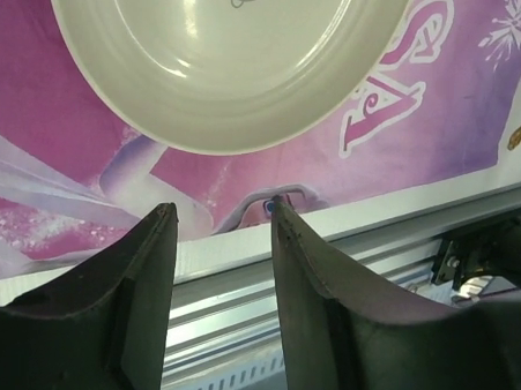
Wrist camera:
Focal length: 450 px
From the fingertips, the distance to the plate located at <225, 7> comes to 4.9 in.
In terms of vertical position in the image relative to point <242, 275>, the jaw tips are further up.
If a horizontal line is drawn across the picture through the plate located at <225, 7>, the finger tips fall below it.
